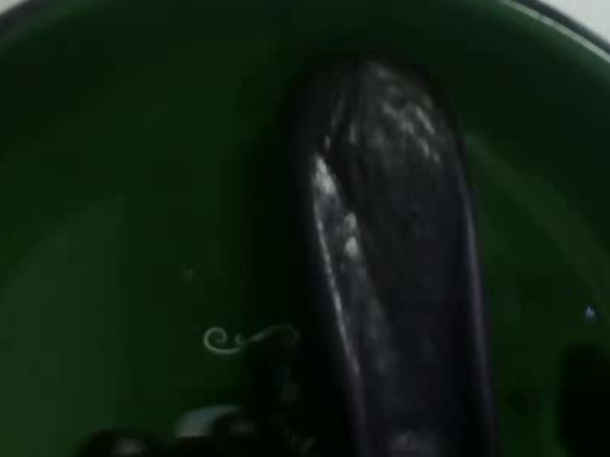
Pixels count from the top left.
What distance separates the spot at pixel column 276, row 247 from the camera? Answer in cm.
approximately 22.2 cm
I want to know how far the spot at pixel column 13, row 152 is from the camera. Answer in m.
approximately 0.213 m
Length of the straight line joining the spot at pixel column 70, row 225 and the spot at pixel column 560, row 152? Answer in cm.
approximately 11.4 cm
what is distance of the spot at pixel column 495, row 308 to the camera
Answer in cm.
approximately 22.2 cm
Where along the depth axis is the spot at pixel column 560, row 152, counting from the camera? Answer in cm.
approximately 21.7 cm
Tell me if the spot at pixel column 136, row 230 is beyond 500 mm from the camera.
no
